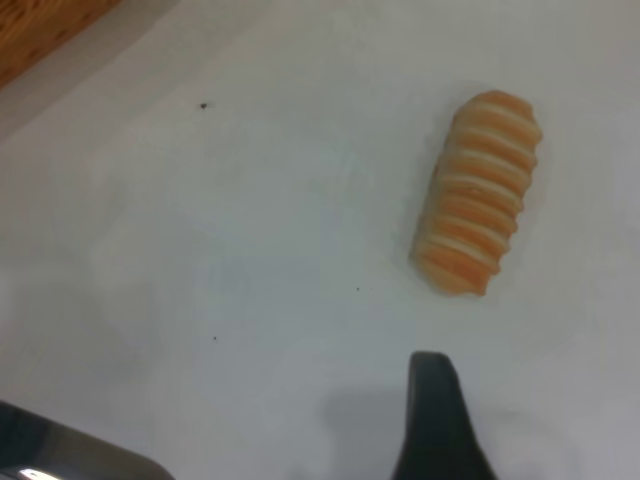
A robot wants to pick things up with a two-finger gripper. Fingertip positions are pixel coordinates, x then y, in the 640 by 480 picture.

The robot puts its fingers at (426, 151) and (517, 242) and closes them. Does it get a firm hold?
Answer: Yes

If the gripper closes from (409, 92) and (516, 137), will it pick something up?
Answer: No

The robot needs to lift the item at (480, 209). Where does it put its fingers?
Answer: [[416, 178], [531, 213]]

